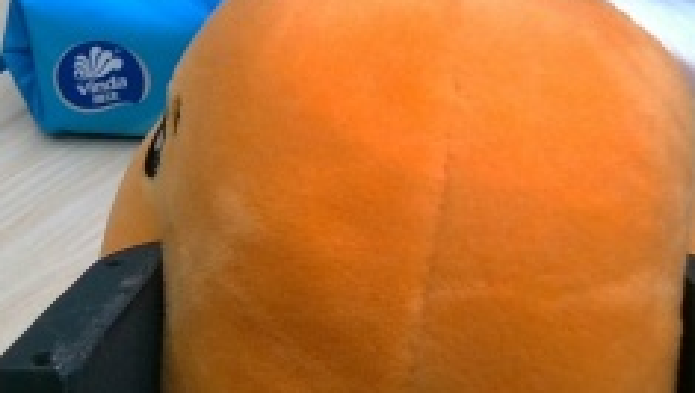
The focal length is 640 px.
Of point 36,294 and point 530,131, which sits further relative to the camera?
point 36,294

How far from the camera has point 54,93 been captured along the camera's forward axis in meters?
0.25

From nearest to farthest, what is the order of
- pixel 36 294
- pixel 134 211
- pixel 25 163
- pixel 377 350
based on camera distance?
pixel 377 350 < pixel 134 211 < pixel 36 294 < pixel 25 163

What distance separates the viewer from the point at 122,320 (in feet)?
0.23

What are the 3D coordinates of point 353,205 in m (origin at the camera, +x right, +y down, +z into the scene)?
(0.001, 0.001, 0.062)

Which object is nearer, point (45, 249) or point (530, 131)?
point (530, 131)

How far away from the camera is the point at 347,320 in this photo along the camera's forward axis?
0.06 metres

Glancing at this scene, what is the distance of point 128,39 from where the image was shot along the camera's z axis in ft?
0.80

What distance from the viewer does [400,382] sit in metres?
0.06

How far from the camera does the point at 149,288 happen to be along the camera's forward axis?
0.250 ft

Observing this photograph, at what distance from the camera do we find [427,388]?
0.204 ft

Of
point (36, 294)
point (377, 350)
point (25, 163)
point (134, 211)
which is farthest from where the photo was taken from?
point (25, 163)

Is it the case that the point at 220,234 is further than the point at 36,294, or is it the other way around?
the point at 36,294

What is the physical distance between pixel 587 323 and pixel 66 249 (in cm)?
19.8

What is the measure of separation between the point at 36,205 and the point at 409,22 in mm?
211

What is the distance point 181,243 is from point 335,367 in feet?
0.08

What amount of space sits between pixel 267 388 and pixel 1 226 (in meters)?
0.20

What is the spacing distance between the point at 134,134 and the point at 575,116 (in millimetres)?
231

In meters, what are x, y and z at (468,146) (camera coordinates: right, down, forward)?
(0.012, -0.005, 0.063)

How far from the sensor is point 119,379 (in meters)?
0.07

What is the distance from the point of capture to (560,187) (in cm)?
6.5

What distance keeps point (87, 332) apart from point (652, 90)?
0.218 ft

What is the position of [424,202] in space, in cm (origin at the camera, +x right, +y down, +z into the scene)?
(0.7, 0.1, 6.2)
